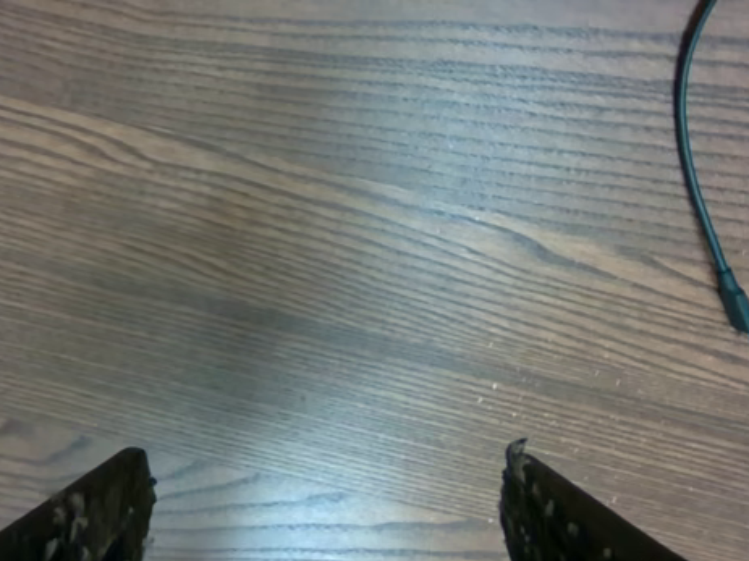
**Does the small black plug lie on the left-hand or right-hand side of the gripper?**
Right

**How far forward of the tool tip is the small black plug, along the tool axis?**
164 millimetres

